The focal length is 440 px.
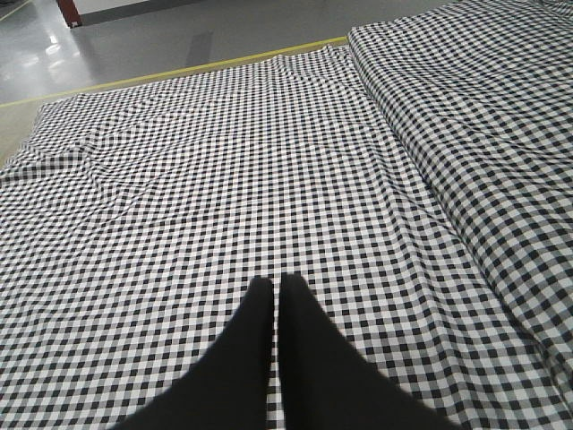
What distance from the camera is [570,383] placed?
1.465 feet

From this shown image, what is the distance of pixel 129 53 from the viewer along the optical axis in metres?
3.61

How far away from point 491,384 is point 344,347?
0.51 metres

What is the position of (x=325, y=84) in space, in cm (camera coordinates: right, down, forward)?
(13.2, -30.4, 120.4)

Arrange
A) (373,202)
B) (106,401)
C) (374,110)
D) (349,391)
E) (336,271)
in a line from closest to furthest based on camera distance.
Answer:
(349,391) → (106,401) → (336,271) → (373,202) → (374,110)

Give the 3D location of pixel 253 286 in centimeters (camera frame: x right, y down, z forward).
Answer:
(-0.6, 2.5, 12.4)

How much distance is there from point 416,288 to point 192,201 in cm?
47.0

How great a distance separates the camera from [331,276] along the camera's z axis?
66.2 cm

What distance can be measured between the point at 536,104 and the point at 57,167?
1.05 meters

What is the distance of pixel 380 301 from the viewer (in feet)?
2.00

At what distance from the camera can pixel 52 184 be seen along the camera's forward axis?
3.424ft

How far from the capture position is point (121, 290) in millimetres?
726

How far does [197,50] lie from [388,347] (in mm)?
3151

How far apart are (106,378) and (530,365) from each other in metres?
0.53

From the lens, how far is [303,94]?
1.18 m

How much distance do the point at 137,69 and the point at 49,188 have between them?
2463 millimetres

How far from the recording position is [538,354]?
0.51 m

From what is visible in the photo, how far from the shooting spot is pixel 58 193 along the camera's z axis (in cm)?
100.9

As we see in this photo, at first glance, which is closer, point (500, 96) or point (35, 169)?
point (500, 96)

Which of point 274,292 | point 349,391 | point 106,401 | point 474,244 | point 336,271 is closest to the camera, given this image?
point 349,391

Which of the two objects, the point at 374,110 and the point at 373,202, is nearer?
the point at 373,202

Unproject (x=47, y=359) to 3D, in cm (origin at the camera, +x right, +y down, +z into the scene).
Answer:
(-33.1, 23.7, 64.4)

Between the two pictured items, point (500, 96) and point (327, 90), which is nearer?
point (500, 96)
